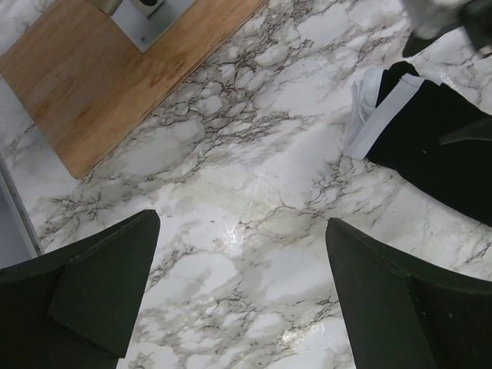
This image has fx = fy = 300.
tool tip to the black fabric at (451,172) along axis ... 11.7 cm
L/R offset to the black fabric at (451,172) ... Right: 20.6 cm
